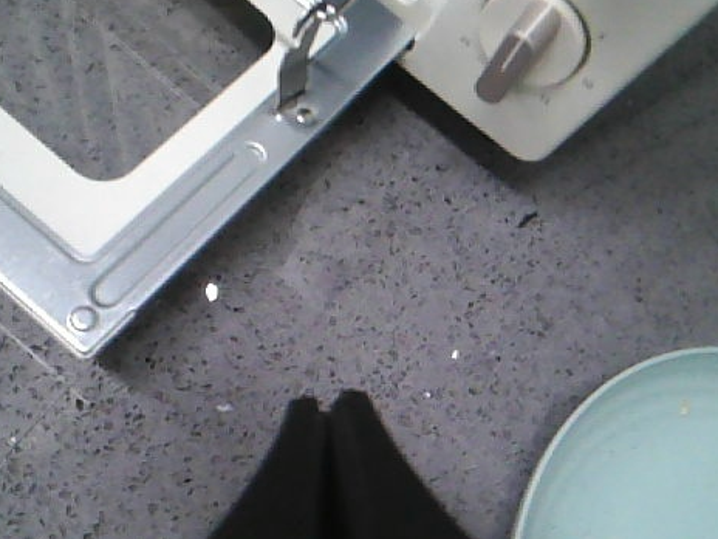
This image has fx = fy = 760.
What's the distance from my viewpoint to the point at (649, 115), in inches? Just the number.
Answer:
14.0
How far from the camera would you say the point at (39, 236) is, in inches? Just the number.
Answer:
8.6
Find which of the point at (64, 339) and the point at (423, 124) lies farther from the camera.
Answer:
point at (423, 124)
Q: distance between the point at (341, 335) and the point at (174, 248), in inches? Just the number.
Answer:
2.8
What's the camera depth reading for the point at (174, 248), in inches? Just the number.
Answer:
8.9
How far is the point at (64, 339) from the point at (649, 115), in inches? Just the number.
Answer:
10.9
